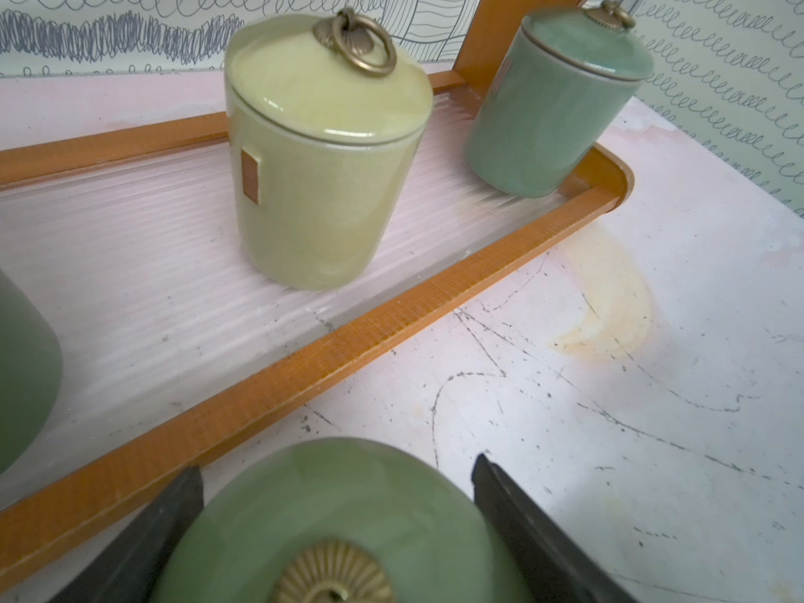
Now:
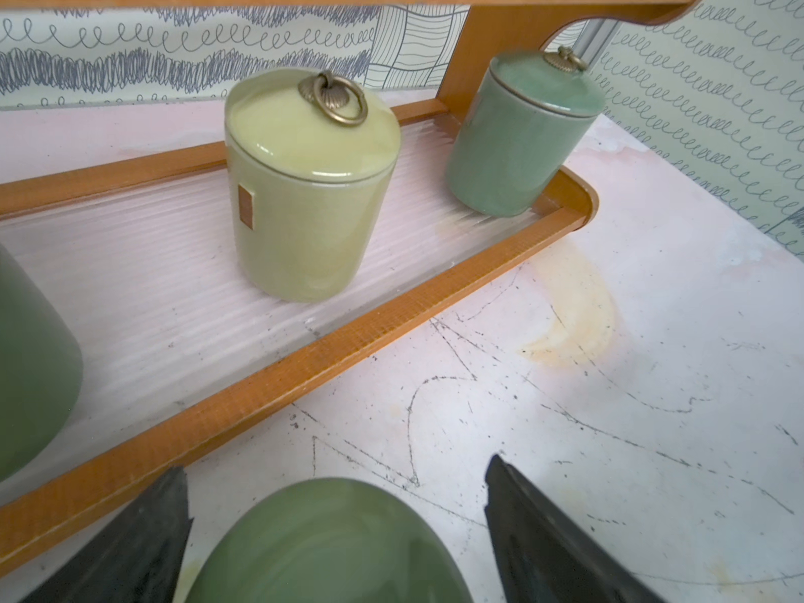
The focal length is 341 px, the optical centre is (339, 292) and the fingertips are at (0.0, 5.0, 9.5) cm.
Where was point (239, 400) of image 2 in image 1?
[244, 402]
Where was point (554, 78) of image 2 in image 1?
[597, 36]
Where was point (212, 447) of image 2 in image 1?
[213, 457]
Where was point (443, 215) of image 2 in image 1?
[464, 195]
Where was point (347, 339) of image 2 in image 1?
[365, 331]
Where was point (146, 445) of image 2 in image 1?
[137, 455]
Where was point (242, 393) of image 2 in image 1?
[247, 393]
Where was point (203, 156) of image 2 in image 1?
[200, 128]
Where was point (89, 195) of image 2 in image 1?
[72, 169]
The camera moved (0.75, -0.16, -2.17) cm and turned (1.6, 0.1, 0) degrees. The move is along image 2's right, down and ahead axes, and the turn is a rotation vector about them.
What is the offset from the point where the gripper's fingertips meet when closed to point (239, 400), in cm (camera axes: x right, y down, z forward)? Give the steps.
Same point in image 1: (244, 402)
Lens distortion: small
Without the rotation = (244, 402) rotated by (-1.6, -0.1, 0) degrees = (242, 413)
Parallax in y = 413 − 400 = 13 px
Pixels from centre = 413 − 292 = 121 px
Depth = (focal length × move down − pixels from centre × move ahead) / parallax = (341 × (-0.16) − 121 × (-2.17)) / 13 = (-54.56 − (-262.57)) / 13 = 208.01 / 13 = 16.0 cm
Right of the camera ≈ -4.7 cm
Down from the camera ≈ 4.7 cm
From the fingertips = (right, down, depth) − fingertips = (-4.7, 4.7, 16.0) − (0.0, 5.0, 9.5) = (-4.7, -0.3, 6.5) cm
Between the fingers? no
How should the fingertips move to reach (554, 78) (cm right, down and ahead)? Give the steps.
Same point in image 1: (597, 36)
Lens distortion: small
Without the rotation = (597, 36) rotated by (-1.6, -0.1, 0) degrees = (591, 51)
Parallax in x = 591 − 554 = 37 px
Pixels from centre = 591 − 339 = 252 px
Depth = (focal length × move right − pixels from centre × move ahead) / parallax = (341 × 0.75 − 252 × (-2.17)) / 37 = (255.75 − (-546.84)) / 37 = 802.59 / 37 = 21.7 cm
Right of the camera ≈ 13.8 cm
Down from the camera ≈ -12.8 cm
From the fingertips = (right, down, depth) − fingertips = (13.8, -12.8, 21.7) − (0.0, 5.0, 9.5) = (13.8, -17.8, 12.2) cm
Between the fingers? no
